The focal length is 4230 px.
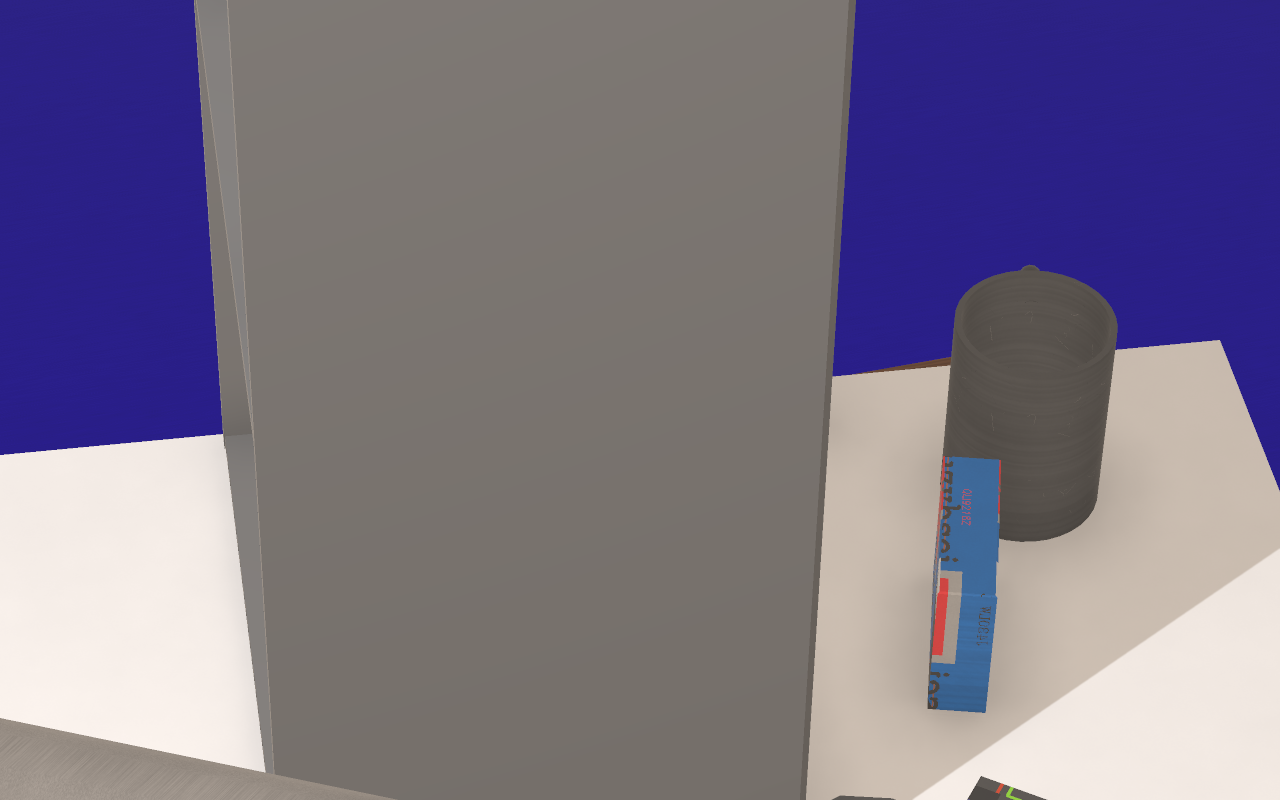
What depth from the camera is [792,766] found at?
1752mm

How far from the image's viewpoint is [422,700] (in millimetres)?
1691

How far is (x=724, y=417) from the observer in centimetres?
161.4

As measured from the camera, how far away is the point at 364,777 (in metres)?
1.716

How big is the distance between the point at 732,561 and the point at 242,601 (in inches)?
13.16

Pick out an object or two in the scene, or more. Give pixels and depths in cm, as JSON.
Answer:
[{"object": "mug", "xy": [1033, 395], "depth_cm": 189.6}]

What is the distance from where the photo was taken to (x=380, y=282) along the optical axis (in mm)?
1542

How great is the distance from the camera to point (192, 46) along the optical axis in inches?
144.51

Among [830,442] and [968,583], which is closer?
[968,583]

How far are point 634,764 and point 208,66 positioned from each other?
13.47 inches

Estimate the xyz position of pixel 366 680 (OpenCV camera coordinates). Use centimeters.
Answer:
(-10.9, 11.1, 167.9)

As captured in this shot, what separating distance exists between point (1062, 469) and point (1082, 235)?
1.588 metres

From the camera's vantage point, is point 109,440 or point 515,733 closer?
point 515,733

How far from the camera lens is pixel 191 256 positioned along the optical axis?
346.0 cm

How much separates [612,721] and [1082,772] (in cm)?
24.6

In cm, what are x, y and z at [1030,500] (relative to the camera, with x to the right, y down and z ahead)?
(17.9, 4.6, 193.9)

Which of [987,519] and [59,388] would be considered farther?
[59,388]

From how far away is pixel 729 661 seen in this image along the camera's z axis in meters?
1.704
